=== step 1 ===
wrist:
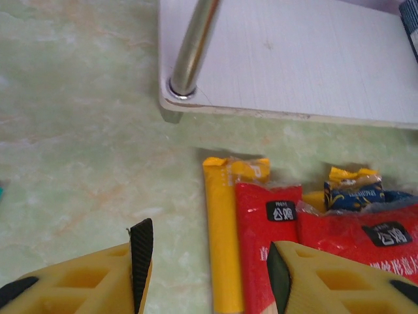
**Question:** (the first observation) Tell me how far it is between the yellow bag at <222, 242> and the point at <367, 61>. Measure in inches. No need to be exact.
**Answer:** 13 inches

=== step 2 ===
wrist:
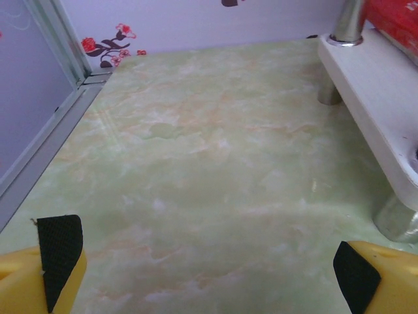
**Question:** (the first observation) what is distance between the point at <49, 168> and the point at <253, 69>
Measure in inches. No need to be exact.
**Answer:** 9 inches

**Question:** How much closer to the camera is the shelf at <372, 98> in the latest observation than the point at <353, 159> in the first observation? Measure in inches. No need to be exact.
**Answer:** 8 inches

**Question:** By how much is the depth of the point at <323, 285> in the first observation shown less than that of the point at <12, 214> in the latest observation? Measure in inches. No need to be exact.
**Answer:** 7 inches

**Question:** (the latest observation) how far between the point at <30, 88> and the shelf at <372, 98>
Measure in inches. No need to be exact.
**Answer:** 17 inches

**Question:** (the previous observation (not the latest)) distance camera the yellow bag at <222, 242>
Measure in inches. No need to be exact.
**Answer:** 10 inches

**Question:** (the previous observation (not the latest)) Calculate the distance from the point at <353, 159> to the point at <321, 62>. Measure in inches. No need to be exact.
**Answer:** 6 inches

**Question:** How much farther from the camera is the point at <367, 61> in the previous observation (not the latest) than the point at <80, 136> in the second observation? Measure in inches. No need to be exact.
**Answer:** 2 inches

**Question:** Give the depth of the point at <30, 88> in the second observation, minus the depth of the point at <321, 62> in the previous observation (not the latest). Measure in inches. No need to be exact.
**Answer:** 2 inches

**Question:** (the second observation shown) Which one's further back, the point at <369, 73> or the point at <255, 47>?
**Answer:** the point at <255, 47>

